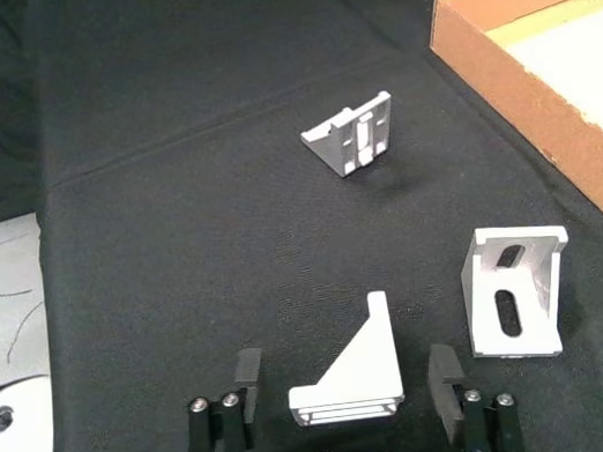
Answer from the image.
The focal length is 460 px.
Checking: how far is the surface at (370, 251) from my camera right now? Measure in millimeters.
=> 228 mm
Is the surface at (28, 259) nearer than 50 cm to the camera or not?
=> No
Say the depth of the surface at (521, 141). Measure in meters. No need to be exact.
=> 0.26 m
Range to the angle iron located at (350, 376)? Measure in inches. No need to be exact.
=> 6 in
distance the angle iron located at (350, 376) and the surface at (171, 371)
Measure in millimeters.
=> 89 mm
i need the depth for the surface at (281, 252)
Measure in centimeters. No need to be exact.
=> 23 cm
